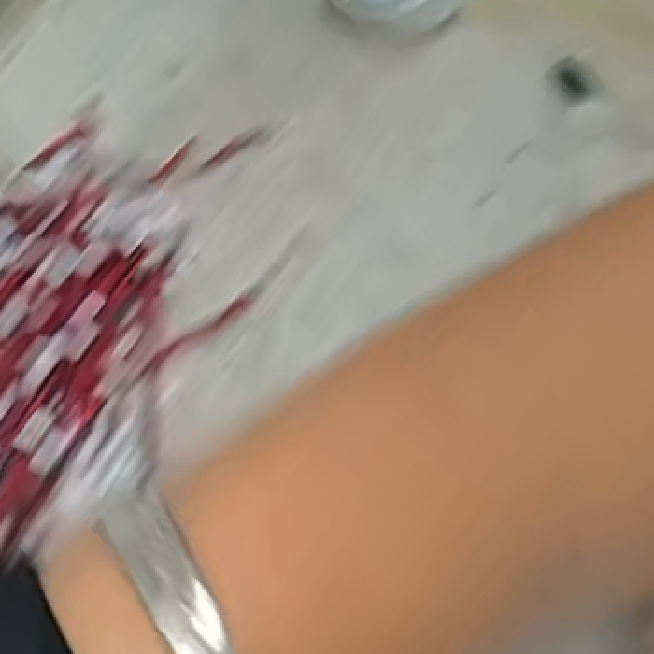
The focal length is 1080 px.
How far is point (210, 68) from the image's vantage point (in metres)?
0.415

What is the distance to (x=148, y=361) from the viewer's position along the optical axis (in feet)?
1.123

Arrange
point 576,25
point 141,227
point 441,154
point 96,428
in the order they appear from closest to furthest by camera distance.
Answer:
1. point 96,428
2. point 141,227
3. point 441,154
4. point 576,25

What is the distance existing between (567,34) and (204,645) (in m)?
0.396

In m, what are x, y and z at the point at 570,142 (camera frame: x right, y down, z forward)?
(0.093, -0.070, 0.413)

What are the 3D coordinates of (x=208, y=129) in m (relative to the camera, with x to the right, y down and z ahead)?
(-0.045, -0.074, 0.405)

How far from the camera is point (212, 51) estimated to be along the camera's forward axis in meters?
0.417

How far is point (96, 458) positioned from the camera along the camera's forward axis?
1.063 ft

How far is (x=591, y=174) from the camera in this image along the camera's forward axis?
407 millimetres

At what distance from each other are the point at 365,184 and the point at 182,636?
25.4 centimetres

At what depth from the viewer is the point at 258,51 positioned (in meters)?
0.422

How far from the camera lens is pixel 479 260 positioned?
0.392 meters

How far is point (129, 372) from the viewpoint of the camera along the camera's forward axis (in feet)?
1.107

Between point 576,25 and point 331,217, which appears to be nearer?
point 331,217

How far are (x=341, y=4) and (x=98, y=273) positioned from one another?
0.520ft

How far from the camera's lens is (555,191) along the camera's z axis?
40.9 cm

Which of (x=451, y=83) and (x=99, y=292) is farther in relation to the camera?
(x=451, y=83)

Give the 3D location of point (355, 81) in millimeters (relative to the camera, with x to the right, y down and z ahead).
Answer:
(11, -96, 420)

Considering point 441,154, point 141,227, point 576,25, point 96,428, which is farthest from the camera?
point 576,25

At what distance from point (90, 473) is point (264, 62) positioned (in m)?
0.184

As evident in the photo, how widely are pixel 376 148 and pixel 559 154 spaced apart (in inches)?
2.76

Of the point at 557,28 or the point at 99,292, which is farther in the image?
the point at 557,28

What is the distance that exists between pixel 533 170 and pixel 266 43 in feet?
0.378
